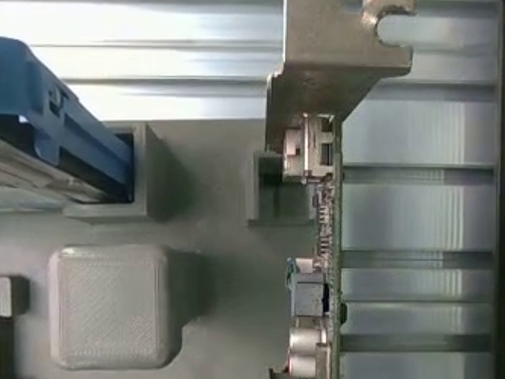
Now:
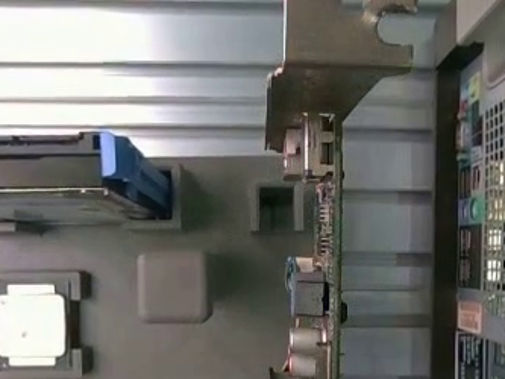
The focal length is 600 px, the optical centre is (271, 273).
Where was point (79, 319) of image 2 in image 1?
[13, 341]
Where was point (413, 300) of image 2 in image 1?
[466, 315]
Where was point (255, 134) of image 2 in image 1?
[253, 90]
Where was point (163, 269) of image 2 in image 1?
[91, 276]
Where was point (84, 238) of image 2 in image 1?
[19, 231]
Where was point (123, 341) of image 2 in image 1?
[73, 372]
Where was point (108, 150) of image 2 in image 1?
out of view
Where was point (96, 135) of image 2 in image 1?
out of view
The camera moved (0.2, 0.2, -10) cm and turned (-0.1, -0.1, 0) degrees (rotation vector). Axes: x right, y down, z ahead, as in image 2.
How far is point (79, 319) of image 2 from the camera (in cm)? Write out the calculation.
Match in image 1: (13, 341)
Lens distortion: small
Corrected for the turn = (13, 341) rotated by (0.1, 0.1, 0) degrees = (14, 340)
Shift in x = 14 - 79 = -65 px
Pixels from centre = 14 - 271 = -257 px
Depth = (focal length * move right - pixels from centre * move ahead) / shift = (600 * 0.2 - (-257) * (-10)) / (-65) = (120 - 2570) / (-65) = -2450 / (-65) = 37.7 cm
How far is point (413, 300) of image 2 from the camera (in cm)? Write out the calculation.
Match in image 1: (466, 315)
Lens distortion: small
Corrected for the turn = (466, 315) rotated by (0.1, 0.1, 0) degrees = (467, 314)
Shift in x = 467 - 413 = 54 px
Pixels from centre = 467 - 271 = 196 px
Depth = (focal length * move right - pixels from centre * move ahead) / shift = (600 * 0.2 - 196 * (-10)) / 54 = (120 - (-1960)) / 54 = 2080 / 54 = 38.5 cm
